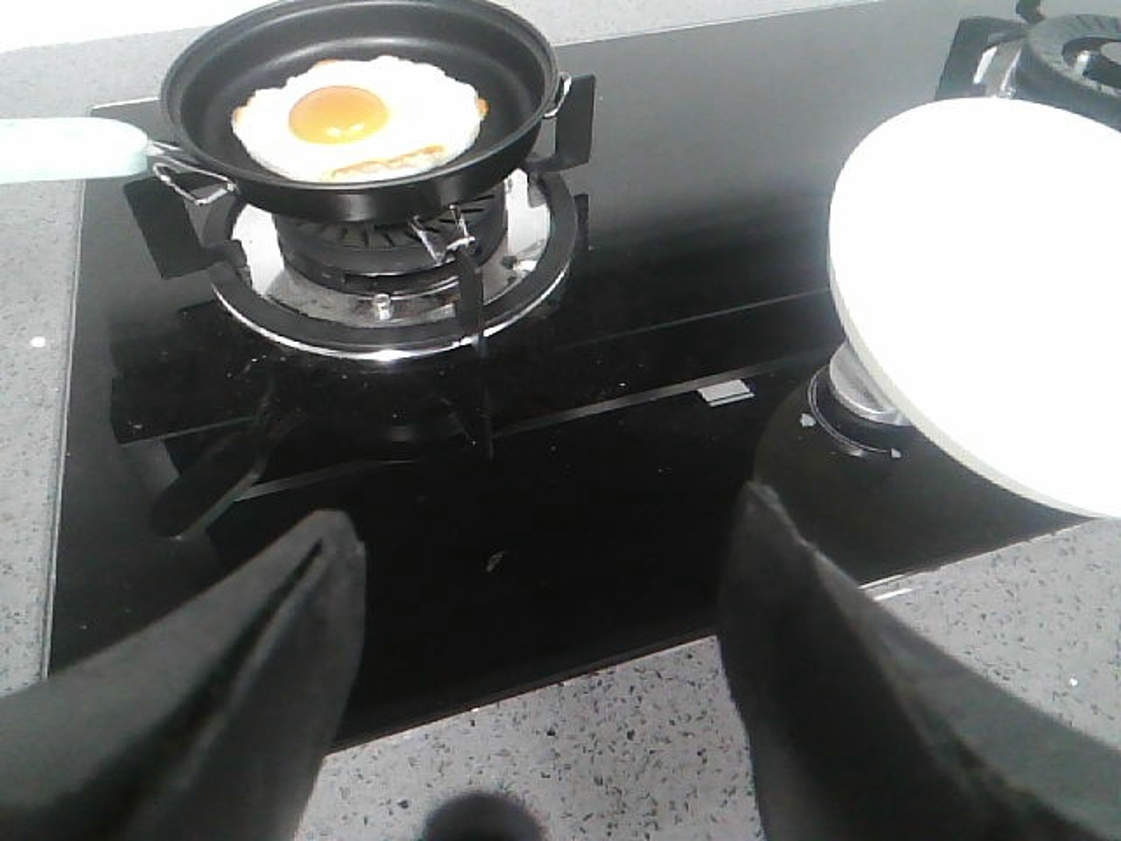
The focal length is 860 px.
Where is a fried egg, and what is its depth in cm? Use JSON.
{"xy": [382, 118], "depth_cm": 36.6}
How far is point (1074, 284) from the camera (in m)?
0.317
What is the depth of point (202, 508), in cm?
31.8
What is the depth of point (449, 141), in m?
0.363
